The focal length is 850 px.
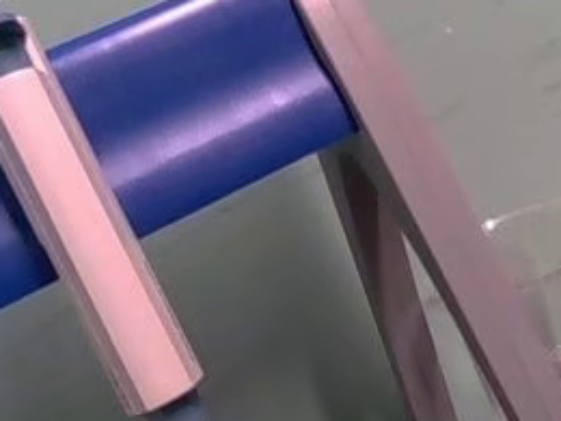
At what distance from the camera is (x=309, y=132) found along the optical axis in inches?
11.90

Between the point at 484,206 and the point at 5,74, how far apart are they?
33.9 cm

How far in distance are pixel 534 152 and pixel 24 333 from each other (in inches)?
12.39

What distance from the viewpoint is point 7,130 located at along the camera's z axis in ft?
0.82

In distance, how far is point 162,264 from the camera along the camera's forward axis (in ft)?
1.53

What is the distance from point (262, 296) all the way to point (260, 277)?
0.01m

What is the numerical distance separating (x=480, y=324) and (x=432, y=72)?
22.2 cm

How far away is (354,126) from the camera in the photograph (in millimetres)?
313

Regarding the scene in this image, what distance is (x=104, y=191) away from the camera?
256mm

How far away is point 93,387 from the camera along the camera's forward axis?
0.47 metres

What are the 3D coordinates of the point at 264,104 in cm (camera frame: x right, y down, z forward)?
(-0.5, -3.7, 29.4)

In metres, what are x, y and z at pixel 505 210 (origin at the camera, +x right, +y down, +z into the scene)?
(0.142, 0.000, 0.523)

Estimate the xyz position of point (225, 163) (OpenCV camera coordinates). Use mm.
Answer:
(-18, -16, 290)

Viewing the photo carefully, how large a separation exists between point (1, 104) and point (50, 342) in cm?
23.0

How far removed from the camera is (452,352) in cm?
48.0

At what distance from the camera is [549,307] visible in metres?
0.41

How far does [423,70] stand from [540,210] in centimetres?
11.7

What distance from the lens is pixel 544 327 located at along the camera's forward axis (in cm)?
41.1
